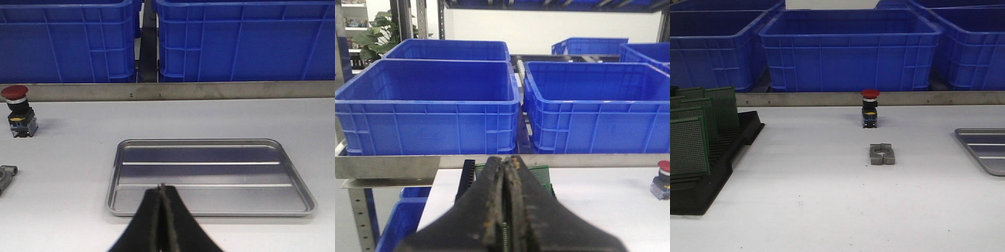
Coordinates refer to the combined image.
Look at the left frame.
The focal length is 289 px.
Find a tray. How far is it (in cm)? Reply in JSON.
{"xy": [211, 171], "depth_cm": 37.7}
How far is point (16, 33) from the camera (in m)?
0.489
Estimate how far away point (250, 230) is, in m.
0.298
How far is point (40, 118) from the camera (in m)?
0.505
